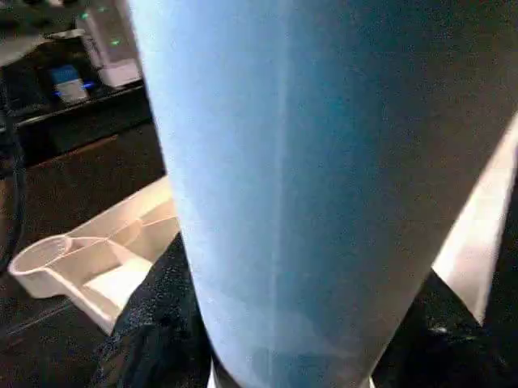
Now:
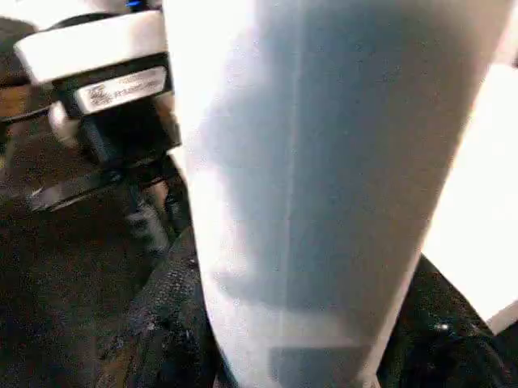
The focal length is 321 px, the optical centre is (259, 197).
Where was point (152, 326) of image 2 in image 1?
on the gripper
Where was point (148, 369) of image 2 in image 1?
on the gripper
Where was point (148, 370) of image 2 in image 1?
on the gripper
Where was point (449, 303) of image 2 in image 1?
on the gripper
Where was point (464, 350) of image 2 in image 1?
on the gripper
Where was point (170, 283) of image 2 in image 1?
on the gripper
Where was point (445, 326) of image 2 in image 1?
on the gripper
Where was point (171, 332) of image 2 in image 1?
on the gripper
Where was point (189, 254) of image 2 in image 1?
on the gripper
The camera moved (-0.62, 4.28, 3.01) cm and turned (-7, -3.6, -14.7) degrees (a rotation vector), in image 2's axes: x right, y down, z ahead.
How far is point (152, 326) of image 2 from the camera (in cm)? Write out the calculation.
Match in image 1: it moves with the camera, so can't triangulate
Depth ≈ 6.0 cm
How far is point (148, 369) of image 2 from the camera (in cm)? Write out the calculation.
Match in image 1: it moves with the camera, so can't triangulate
Depth ≈ 5.5 cm
